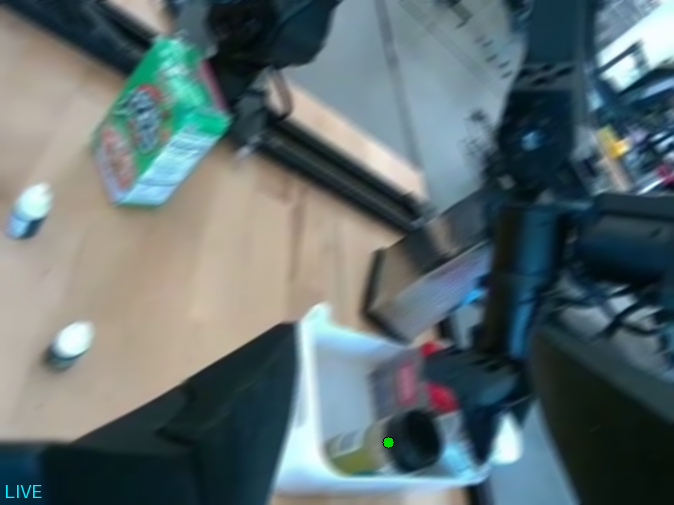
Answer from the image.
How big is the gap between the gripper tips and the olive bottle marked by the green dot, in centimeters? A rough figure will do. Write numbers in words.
Twenty-eight centimetres.
